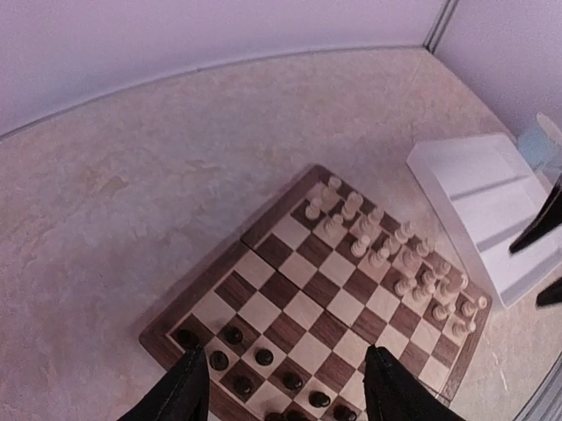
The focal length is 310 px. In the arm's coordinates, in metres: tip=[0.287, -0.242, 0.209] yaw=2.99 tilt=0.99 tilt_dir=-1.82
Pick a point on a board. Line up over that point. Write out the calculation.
Board: at (307, 302)
Spot straight below the gripper: (257, 372)
Offset right in the picture ~ 0.048 m
Offset up in the picture ~ 0.067 m
Picture right, in the arm's axes = (cos(yaw), sin(yaw)) = (cos(2.99), sin(2.99)) = (-0.989, 0.151)
Picture up, in the arm's axes = (-sin(yaw), cos(yaw)) = (-0.151, -0.989)
Move = offset right * picture right + offset up * picture up = 0.048 * (-0.989, 0.151) + 0.067 * (-0.151, -0.989) = (-0.058, -0.059) m
Target = tip + move = (0.287, -0.242) + (-0.058, -0.059) = (0.229, -0.301) m
Distance to move = sqrt((-0.058)**2 + (-0.059)**2) = 0.083 m
Lined up to begin with (within 0.02 m)? 0.083 >= 0.02, so no
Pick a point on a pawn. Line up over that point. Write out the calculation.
Pawn: at (360, 247)
Spot straight below the gripper: (257, 372)
Offset right in the picture ~ 0.107 m
Offset up in the picture ~ 0.123 m
Picture right, in the arm's axes = (cos(yaw), sin(yaw)) = (cos(2.99), sin(2.99)) = (-0.989, 0.151)
Picture up, in the arm's axes = (-sin(yaw), cos(yaw)) = (-0.151, -0.989)
Move = offset right * picture right + offset up * picture up = 0.107 * (-0.989, 0.151) + 0.123 * (-0.151, -0.989) = (-0.124, -0.105) m
Target = tip + move = (0.287, -0.242) + (-0.124, -0.105) = (0.163, -0.347) m
Distance to move = sqrt((-0.124)**2 + (-0.105)**2) = 0.162 m
Lined up to begin with (within 0.02 m)? 0.162 >= 0.02, so no
